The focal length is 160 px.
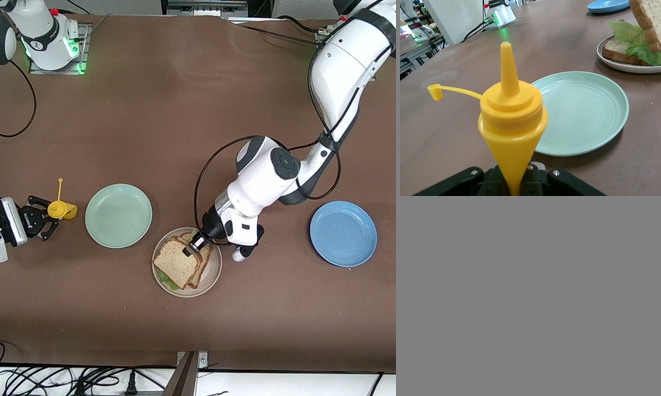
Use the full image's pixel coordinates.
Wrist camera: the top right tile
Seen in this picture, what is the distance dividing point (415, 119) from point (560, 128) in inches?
15.30

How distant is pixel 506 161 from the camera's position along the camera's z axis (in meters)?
0.092

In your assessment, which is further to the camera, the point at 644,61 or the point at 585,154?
the point at 644,61

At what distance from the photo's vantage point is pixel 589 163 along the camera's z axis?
0.672 ft

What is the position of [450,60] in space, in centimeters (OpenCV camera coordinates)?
(-37.8, -17.6, 73.4)

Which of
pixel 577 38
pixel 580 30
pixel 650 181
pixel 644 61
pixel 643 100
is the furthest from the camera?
pixel 580 30

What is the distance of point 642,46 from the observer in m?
0.314

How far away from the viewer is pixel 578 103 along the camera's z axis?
28.6 centimetres

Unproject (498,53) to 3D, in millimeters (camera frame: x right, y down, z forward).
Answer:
(-134, -180, 632)

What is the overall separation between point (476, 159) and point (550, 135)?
128mm

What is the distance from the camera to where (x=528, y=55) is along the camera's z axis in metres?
0.542

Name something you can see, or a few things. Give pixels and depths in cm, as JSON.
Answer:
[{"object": "mustard bottle", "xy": [511, 122], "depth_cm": 8.2}]

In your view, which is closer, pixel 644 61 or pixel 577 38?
pixel 644 61

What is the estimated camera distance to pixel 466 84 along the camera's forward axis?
49.4 centimetres

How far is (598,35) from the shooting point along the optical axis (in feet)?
1.678

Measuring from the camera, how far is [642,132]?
0.219 meters

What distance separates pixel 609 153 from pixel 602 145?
29 millimetres

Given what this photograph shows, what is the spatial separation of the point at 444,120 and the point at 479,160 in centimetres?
17.8
